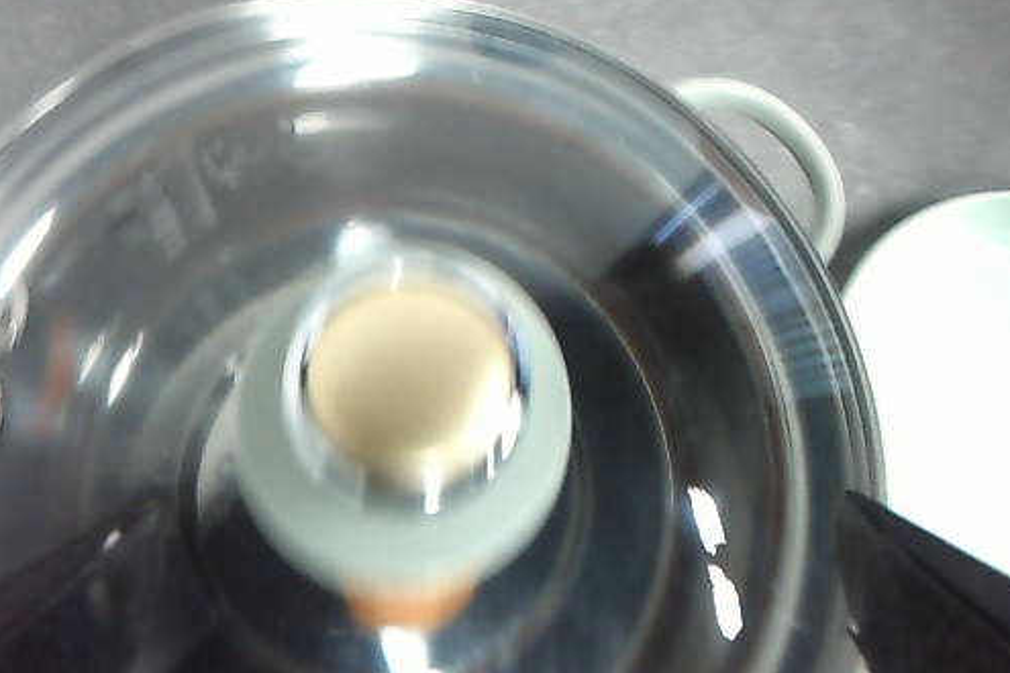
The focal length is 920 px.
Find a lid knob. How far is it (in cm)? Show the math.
Pixel: (407, 392)
Endpoints: (335, 311), (492, 450)
Size in the image = √((492 − 335)² + (450 − 311)²) = 210 px
Actual size ≈ 3.9 cm
Depth = focal length × actual size / size in the image = 920 × 3.9 / 210 = 17.1 cm
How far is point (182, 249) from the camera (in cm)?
28.1
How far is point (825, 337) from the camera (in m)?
0.250
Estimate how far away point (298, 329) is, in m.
0.174
